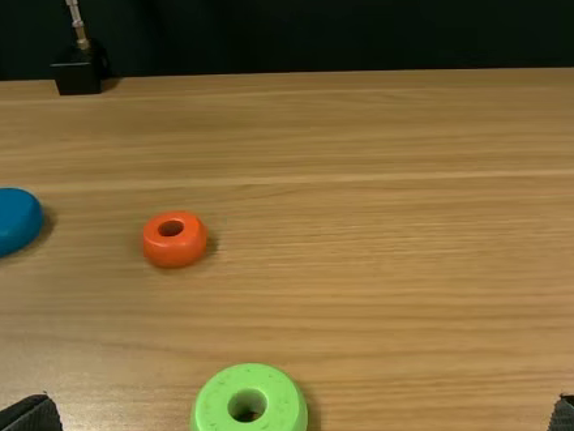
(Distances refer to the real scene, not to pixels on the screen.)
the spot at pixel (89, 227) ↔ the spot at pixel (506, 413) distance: 0.297 m
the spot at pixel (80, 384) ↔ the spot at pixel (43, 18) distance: 0.571 m
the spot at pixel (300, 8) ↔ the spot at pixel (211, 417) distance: 0.572 m
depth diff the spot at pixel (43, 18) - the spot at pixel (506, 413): 0.433 m
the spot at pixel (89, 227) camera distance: 0.372 m
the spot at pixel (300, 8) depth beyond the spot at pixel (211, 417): 0.444 m
